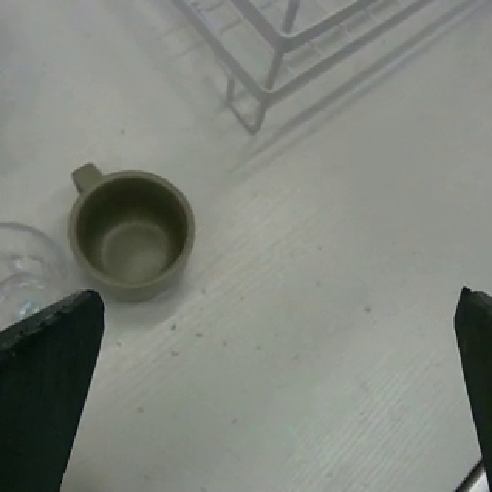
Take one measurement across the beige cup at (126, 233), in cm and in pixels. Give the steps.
True size ≈ 6.5 cm
Edge pixels: (68, 230), (193, 237)
Size in pixels = √((193 − 68)² + (237 − 230)²) = 125 px
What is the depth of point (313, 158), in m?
0.419
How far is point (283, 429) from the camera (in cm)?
35.4
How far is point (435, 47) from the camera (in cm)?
47.7
